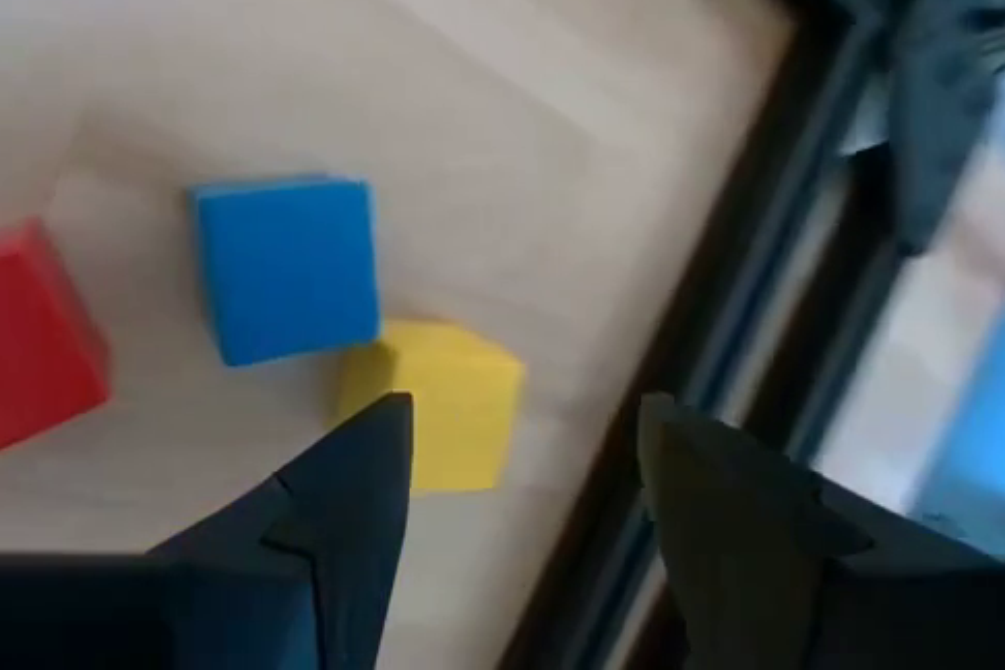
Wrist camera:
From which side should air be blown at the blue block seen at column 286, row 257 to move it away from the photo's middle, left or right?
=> right
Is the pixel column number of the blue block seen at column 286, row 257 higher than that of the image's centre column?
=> no
